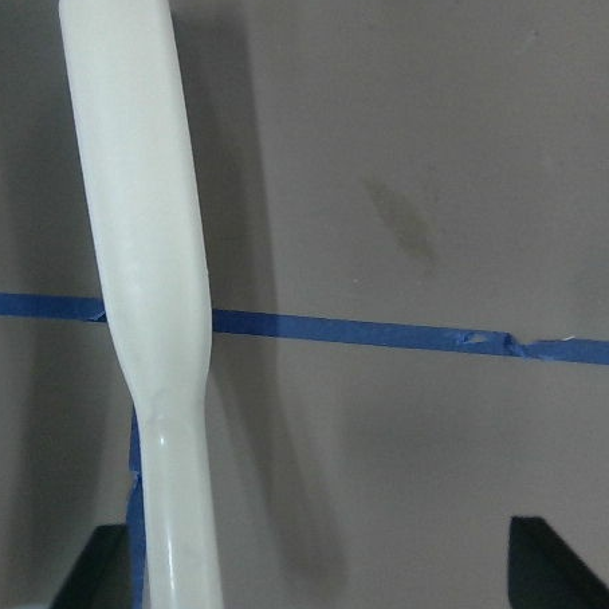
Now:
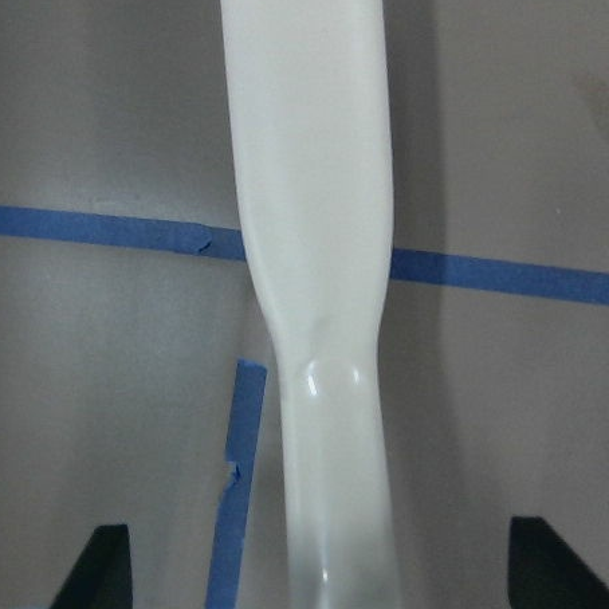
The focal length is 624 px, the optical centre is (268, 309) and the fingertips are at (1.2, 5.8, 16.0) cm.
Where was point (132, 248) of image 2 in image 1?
[48, 319]
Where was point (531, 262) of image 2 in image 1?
[339, 318]
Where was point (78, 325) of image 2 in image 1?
[13, 379]
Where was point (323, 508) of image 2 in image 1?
[169, 527]
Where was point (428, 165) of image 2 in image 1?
[262, 249]
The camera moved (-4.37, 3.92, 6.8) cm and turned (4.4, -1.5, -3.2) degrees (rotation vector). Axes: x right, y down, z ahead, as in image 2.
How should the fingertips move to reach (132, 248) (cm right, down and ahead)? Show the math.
Match in image 1: (48, 319)
Lens distortion: small
With the camera's turn undone = (48, 319) rotated by (-4.4, 1.5, 3.2) degrees = (64, 355)
Parallax in y = 355 − 248 = 107 px
Pixels from centre = 355 − 309 = 46 px
Depth = (focal length × move down − pixels from centre × move ahead) ÷ parallax = (624 × 3.92 − 46 × 6.8) ÷ 107 = (2446.08 − 312.8) ÷ 107 = 2133.28 ÷ 107 = 19.9 cm
Right of the camera = (x − centre x) × depth ÷ focal length = (132 − 268) × 19.9 ÷ 624 = -4.3 cm
Down from the camera = (y − centre y) × depth ÷ focal length = (248 − 309) × 19.9 ÷ 624 = -1.9 cm
From the fingertips = (right, down, depth) − fingertips = (-4.3, -1.9, 19.9) − (1.2, 5.8, 16.0) = (-5.5, -7.7, 3.9) cm
Between the fingers? no
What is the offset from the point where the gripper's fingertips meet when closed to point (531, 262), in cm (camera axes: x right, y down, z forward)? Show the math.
Match in image 1: (339, 318)
Lens distortion: small
With the camera's turn undone = (339, 318) rotated by (-4.4, 1.5, 3.2) degrees = (354, 371)
Parallax in x = 354 − 531 = -177 px
Pixels from centre = 354 − 268 = 86 px
Depth = (focal length × move right − pixels from centre × move ahead) ÷ parallax = (624 × (-4.37) − 86 × 6.8) ÷ (-177) = (-2726.88 − 584.8) ÷ (-177) = -3311.68 ÷ (-177) = 18.7 cm
Right of the camera = (x − centre x) × depth ÷ focal length = (531 − 268) × 18.7 ÷ 624 = 7.9 cm
Down from the camera = (y − centre y) × depth ÷ focal length = (262 − 309) × 18.7 ÷ 624 = -1.4 cm
From the fingertips = (right, down, depth) − fingertips = (7.9, -1.4, 18.7) − (1.2, 5.8, 16.0) = (6.7, -7.2, 2.7) cm
Between the fingers? no
